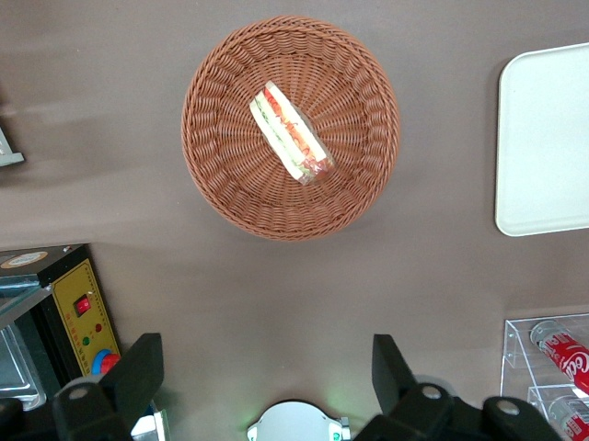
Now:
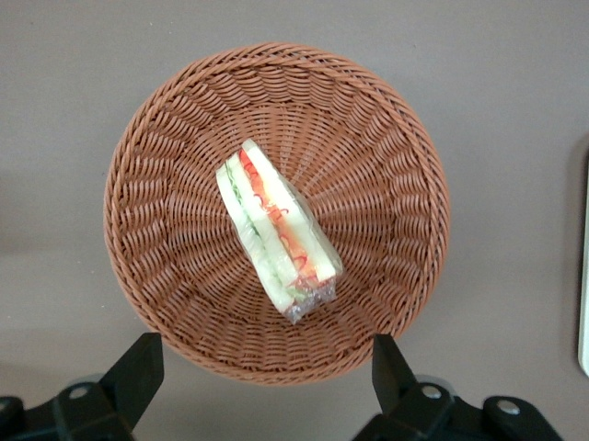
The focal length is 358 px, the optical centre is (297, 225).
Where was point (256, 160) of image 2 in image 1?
[275, 94]
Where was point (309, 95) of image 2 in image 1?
[307, 48]
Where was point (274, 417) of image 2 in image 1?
[295, 271]
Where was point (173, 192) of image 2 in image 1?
[220, 120]
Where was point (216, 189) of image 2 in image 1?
[250, 116]
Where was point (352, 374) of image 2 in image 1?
[345, 239]
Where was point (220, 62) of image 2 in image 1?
[249, 31]
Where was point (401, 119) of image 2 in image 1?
[366, 62]
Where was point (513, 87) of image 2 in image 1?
[447, 32]
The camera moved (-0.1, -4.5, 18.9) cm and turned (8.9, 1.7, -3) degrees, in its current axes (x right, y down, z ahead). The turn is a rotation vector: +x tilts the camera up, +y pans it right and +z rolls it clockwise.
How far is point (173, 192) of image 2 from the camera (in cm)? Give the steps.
Match in image 1: (220, 120)
Lens distortion: small
Corrected for the turn = (220, 120) rotated by (-8.9, -1.7, 3) degrees = (216, 174)
Shift in x = 216 − 173 = 43 px
Pixels from centre = 216 − 297 = -81 px
Depth = (focal length × move right − pixels from centre × move ahead) / shift = (358 × (-0.1) − (-81) × 18.9) / 43 = (-35.8 − (-1530.9)) / 43 = 1495.1 / 43 = 34.8 cm
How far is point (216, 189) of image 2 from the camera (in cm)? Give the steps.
Match in image 1: (250, 116)
Lens distortion: small
Corrected for the turn = (250, 116) rotated by (-8.9, -1.7, 3) degrees = (245, 172)
Shift in x = 245 − 216 = 29 px
Pixels from centre = 245 − 297 = -52 px
Depth = (focal length × move right − pixels from centre × move ahead) / shift = (358 × (-0.1) − (-52) × 18.9) / 29 = (-35.8 − (-982.8)) / 29 = 947 / 29 = 32.7 cm
